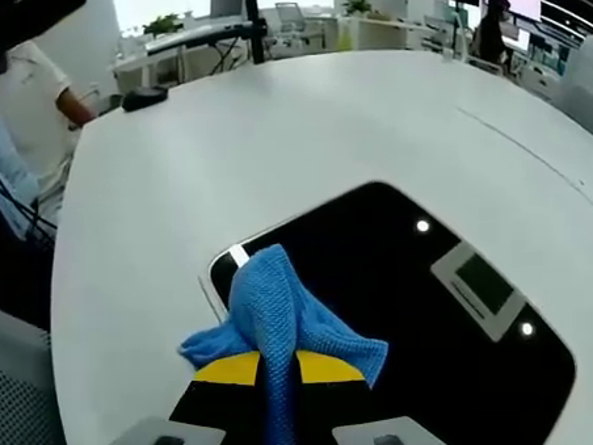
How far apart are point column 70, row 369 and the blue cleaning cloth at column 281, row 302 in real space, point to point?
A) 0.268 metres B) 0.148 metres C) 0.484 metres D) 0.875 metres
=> B) 0.148 metres
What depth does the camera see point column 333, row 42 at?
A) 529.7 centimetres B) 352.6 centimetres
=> B) 352.6 centimetres
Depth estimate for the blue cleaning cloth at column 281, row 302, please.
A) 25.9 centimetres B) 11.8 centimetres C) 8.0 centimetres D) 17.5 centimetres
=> B) 11.8 centimetres
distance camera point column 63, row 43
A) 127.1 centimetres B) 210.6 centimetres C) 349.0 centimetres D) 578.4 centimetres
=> B) 210.6 centimetres
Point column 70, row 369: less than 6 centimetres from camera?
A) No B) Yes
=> A) No
